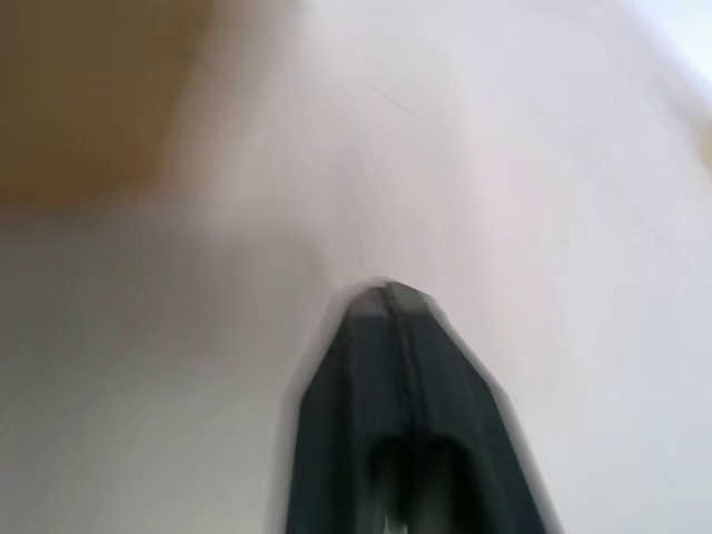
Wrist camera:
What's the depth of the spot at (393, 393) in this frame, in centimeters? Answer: 6.1
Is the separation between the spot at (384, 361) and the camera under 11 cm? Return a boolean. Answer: True
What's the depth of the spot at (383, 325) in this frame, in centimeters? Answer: 7.0
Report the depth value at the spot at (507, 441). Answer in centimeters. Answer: 6.0
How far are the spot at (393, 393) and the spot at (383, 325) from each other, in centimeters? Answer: 1.2
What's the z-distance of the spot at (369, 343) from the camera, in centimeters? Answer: 6.7
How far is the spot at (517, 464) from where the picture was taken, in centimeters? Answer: 5.8
